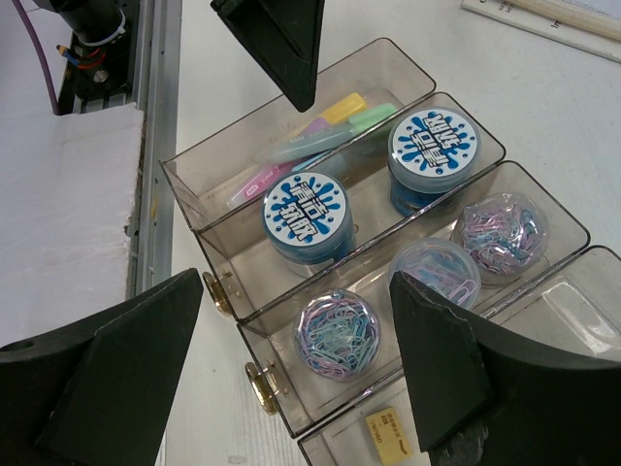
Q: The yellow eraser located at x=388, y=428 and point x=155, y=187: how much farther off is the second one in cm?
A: About 13.9 centimeters.
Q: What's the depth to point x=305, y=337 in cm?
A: About 25.3 centimeters.
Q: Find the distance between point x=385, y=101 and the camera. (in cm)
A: About 37.5 centimeters.
